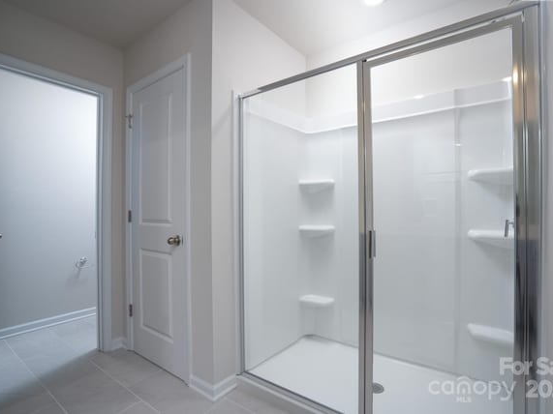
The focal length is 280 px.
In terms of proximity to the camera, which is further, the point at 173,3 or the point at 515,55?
the point at 173,3

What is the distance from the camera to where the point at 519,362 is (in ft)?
3.49

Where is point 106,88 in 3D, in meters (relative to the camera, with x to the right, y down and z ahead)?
(-1.34, -0.93, 2.28)

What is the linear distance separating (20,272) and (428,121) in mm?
3713

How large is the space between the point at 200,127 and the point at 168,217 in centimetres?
68

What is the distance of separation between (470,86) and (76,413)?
297 cm

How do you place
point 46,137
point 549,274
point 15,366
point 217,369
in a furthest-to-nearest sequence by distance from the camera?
point 46,137, point 15,366, point 217,369, point 549,274

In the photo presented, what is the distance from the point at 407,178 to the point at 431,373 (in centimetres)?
123

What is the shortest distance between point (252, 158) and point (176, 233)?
72 cm

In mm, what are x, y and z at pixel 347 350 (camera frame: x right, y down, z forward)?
(532, 1074, 2074)

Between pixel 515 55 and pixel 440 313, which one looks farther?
pixel 440 313

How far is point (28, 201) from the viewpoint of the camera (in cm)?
282

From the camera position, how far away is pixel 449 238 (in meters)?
1.71

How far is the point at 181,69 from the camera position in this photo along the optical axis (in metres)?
1.88

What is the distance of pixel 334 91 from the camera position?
2.28 meters

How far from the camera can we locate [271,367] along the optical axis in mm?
1889

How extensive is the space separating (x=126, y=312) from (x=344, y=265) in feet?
5.89

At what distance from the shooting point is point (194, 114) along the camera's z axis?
5.93 ft

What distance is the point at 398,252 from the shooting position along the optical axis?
1.87 m

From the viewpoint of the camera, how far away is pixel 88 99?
3.19 meters

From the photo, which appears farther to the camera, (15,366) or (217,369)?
(15,366)

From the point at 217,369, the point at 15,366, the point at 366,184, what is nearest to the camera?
the point at 366,184

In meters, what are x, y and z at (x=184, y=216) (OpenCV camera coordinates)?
(-0.59, 0.06, 1.85)
